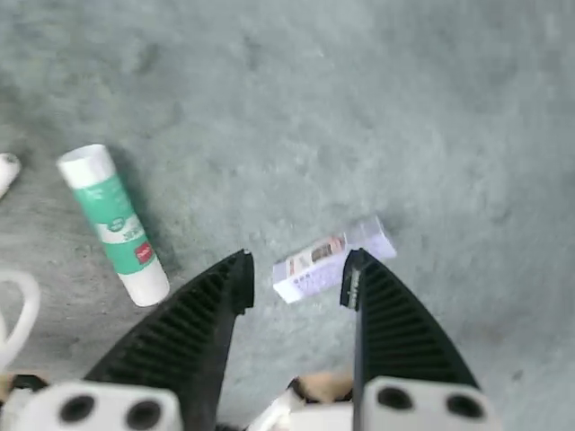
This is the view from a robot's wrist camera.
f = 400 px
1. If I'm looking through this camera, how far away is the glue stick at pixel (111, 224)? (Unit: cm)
18.1 cm
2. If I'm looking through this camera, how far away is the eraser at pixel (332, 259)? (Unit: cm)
19.2 cm
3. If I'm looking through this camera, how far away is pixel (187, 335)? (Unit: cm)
9.6 cm
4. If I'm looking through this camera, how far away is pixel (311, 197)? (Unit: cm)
18.7 cm
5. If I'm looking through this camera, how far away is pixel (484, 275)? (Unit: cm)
20.8 cm
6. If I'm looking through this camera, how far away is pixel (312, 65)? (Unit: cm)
15.7 cm
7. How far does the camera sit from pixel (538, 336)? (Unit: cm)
23.0 cm
